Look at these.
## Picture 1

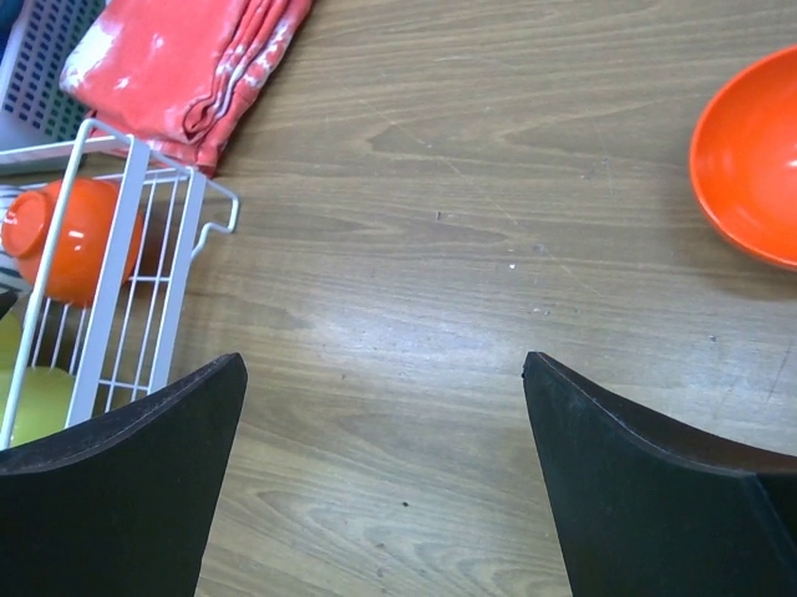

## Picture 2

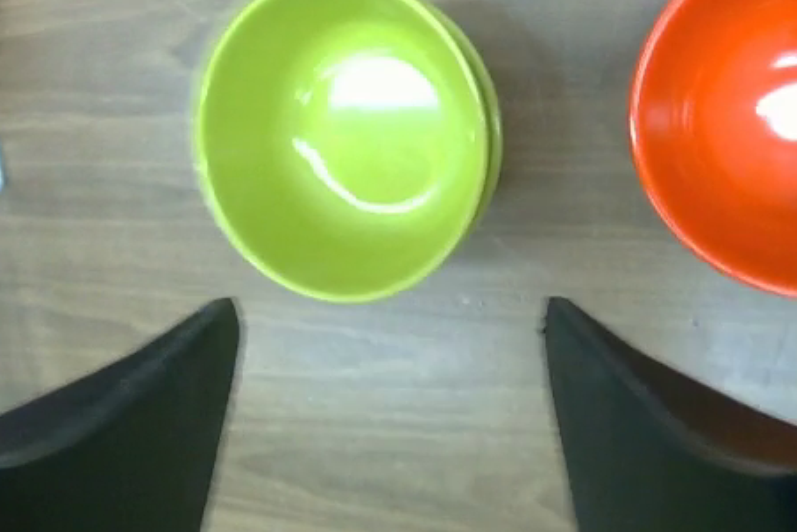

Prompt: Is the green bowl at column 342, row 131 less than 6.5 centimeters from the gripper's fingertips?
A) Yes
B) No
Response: B)

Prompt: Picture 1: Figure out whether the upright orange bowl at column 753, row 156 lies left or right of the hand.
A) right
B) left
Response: A)

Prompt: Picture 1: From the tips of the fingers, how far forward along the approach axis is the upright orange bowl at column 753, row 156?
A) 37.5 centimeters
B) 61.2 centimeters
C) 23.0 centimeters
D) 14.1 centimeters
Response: D)

